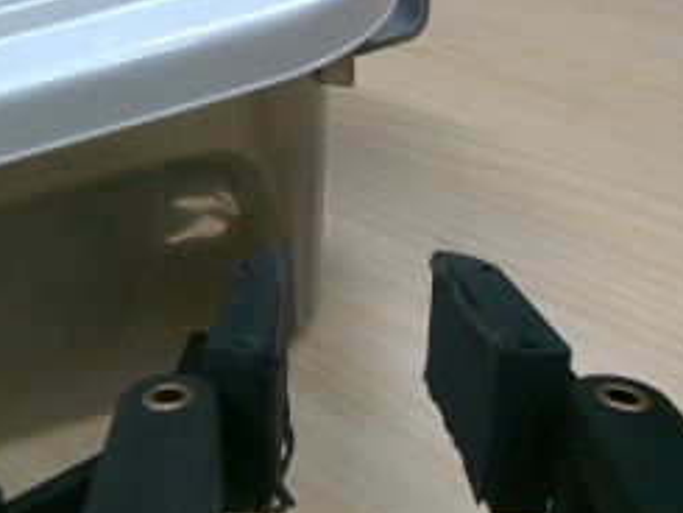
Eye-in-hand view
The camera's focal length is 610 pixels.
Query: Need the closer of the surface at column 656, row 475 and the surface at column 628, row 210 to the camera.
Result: Of the surface at column 656, row 475 and the surface at column 628, row 210, the lower depth value goes to the surface at column 656, row 475.
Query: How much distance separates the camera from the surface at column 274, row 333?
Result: The scene depth at the surface at column 274, row 333 is 7.7 centimeters.
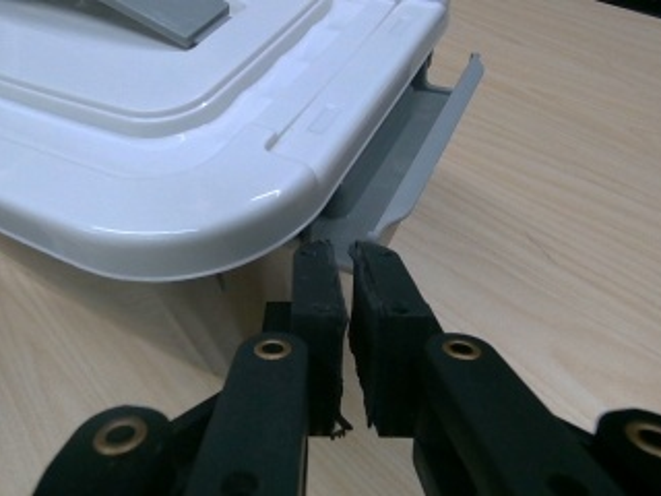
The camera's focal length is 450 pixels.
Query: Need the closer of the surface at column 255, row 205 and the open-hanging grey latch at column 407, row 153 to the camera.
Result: Of the surface at column 255, row 205 and the open-hanging grey latch at column 407, row 153, the lower depth value goes to the surface at column 255, row 205.
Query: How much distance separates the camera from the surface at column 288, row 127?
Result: The scene depth at the surface at column 288, row 127 is 9.6 centimeters.
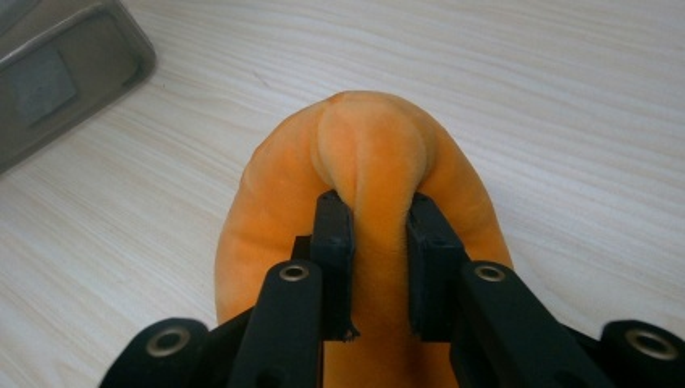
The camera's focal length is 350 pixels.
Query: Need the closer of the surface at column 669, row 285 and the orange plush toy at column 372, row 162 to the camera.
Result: Of the surface at column 669, row 285 and the orange plush toy at column 372, row 162, the lower depth value goes to the orange plush toy at column 372, row 162.
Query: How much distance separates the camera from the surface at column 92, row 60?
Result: The scene depth at the surface at column 92, row 60 is 29.4 centimeters.
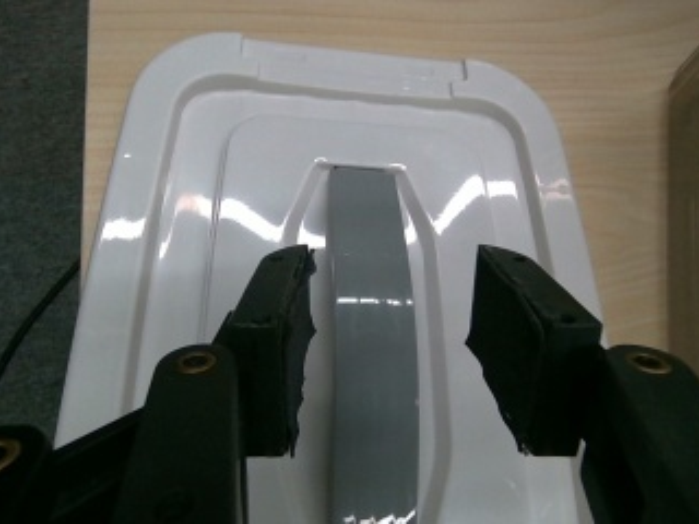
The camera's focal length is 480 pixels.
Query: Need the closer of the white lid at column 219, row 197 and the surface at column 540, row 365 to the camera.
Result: Of the white lid at column 219, row 197 and the surface at column 540, row 365, the lower depth value goes to the surface at column 540, row 365.
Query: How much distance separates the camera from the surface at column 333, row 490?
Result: The scene depth at the surface at column 333, row 490 is 13.1 centimeters.
